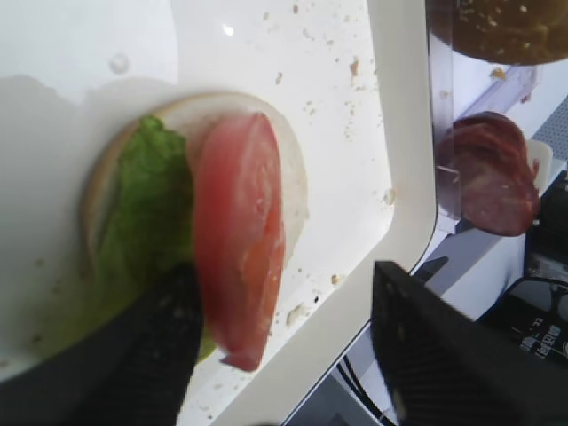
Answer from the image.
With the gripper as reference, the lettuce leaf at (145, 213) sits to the left.
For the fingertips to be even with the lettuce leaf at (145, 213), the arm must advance 0.016 metres.
